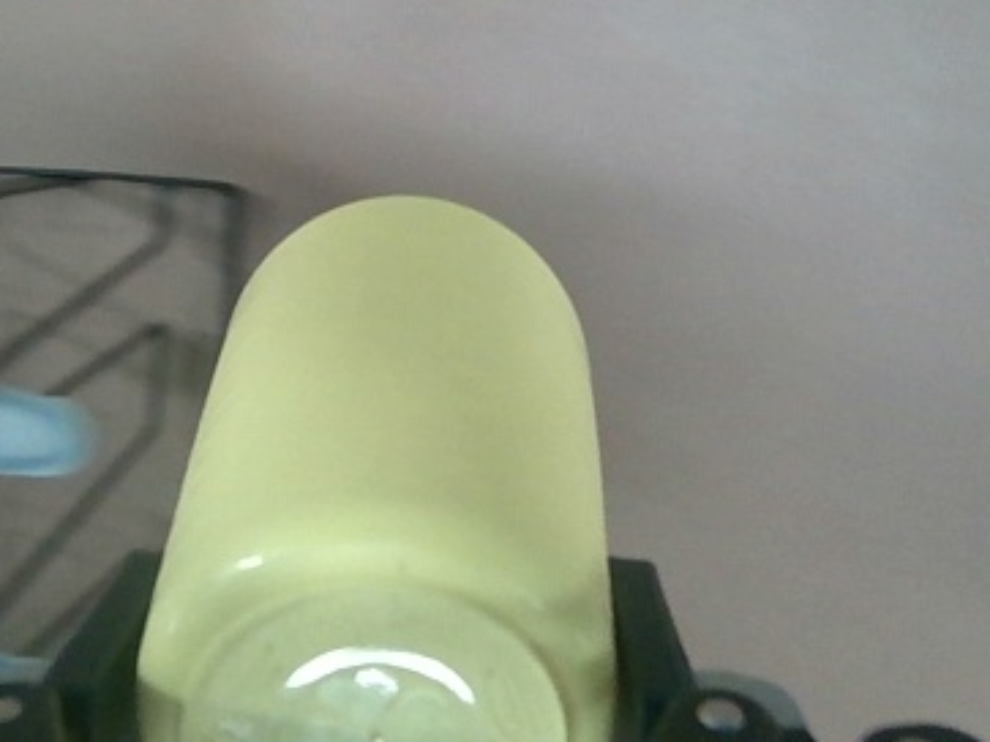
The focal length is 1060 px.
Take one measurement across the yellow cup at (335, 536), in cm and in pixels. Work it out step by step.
Real size ~ 5.7 cm
Edge pixels: (170, 536), (604, 536)
Size in pixels = 604 - 170 = 434 px
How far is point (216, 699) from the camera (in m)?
0.127
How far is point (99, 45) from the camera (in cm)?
38.5
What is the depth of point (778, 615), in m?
0.391
